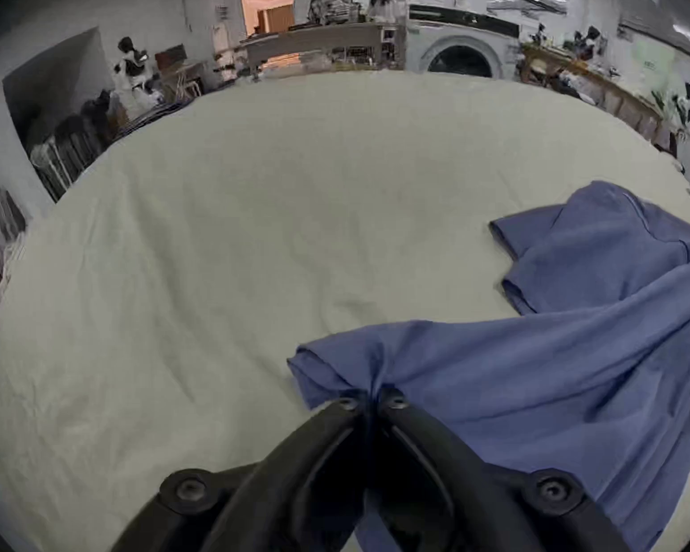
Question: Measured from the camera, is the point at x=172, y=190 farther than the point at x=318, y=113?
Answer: nope

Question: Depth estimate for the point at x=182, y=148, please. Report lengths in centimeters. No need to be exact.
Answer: 31 centimeters from the camera.

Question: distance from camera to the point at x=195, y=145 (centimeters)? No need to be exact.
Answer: The depth is 31 centimeters.

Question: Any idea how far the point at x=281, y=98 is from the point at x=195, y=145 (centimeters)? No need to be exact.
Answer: Looks like 20 centimeters.

